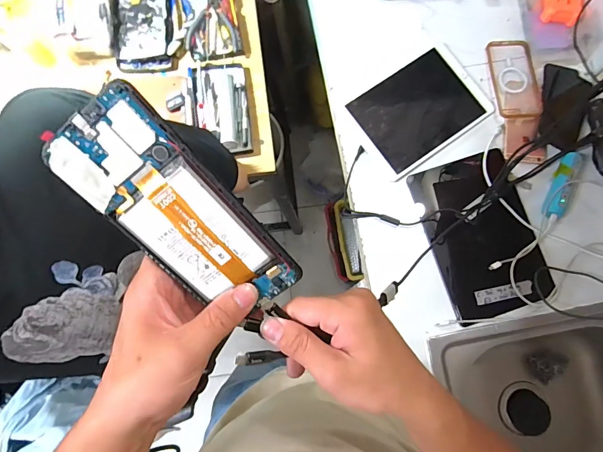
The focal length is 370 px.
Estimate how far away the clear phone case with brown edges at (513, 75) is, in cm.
68.2
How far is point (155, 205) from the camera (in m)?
0.237
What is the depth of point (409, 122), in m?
0.670
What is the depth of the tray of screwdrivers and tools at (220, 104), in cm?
73.8
